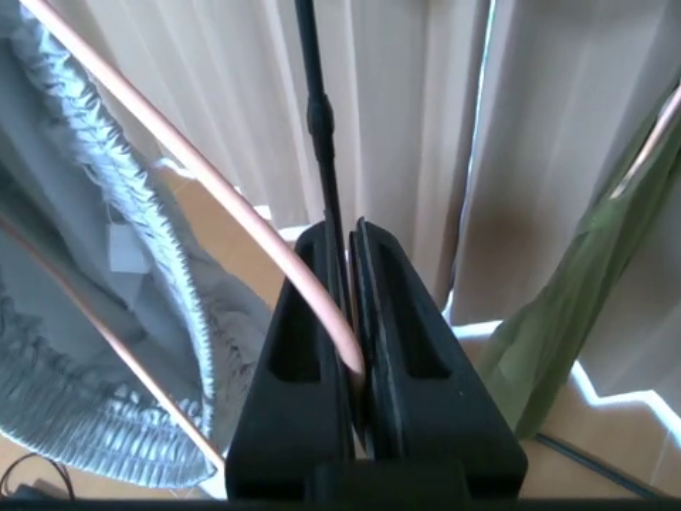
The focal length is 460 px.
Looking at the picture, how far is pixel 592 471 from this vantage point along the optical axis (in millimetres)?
985

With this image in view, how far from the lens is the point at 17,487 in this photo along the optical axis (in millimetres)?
1122

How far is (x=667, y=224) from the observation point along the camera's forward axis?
0.643 m

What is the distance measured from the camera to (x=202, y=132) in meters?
0.943

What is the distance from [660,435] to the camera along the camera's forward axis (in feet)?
3.302

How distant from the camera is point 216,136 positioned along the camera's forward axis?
0.932 metres

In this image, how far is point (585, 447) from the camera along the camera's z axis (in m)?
1.010

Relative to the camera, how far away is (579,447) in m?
1.011

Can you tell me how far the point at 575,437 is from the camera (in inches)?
40.12
